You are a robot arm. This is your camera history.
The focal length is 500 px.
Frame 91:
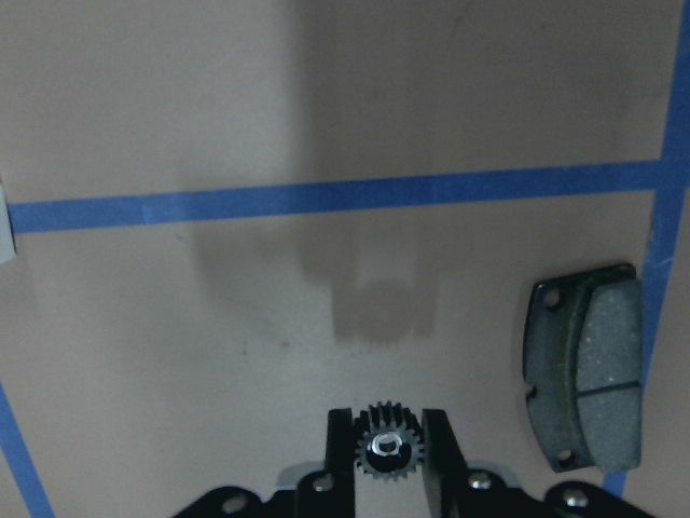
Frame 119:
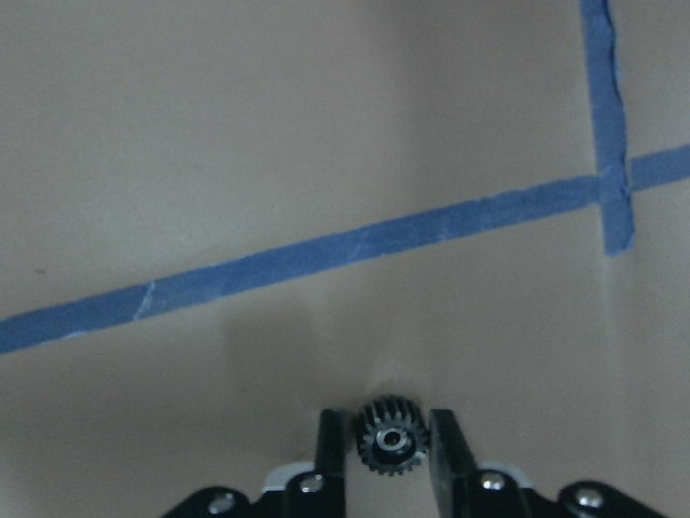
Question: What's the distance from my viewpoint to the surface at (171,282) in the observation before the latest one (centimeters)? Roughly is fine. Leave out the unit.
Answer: 17

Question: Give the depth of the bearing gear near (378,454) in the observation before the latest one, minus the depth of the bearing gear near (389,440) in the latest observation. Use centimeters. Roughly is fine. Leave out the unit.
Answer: -2

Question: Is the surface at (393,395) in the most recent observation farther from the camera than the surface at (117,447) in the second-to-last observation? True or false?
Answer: false

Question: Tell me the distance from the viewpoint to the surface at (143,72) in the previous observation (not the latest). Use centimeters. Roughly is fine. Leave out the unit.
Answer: 14

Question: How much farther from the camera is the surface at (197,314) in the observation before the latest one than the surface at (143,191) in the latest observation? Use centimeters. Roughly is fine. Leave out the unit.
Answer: 4

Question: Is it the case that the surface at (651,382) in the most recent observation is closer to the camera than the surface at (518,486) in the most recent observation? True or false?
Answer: false

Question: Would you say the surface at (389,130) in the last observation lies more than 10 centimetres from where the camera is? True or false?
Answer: true

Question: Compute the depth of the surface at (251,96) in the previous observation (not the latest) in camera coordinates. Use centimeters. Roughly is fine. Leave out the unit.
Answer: 15

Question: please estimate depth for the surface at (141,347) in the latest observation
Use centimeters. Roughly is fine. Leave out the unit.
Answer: 15

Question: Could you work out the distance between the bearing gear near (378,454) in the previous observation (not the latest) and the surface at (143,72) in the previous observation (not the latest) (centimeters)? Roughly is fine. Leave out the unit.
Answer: 13

